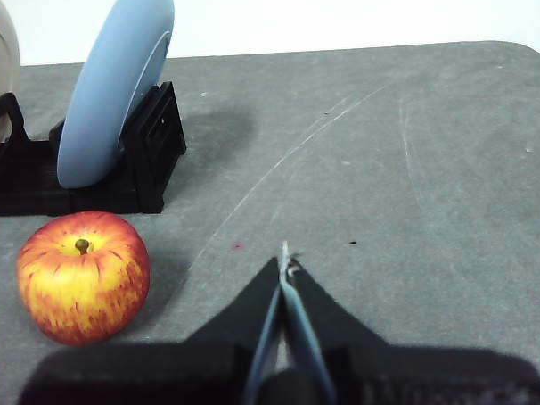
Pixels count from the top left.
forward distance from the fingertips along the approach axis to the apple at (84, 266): 7.1 cm
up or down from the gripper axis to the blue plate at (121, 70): up
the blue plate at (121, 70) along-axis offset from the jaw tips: 16.4 cm
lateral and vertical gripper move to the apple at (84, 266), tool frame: left by 10.6 cm, then down by 4.4 cm
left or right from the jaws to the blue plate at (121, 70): left
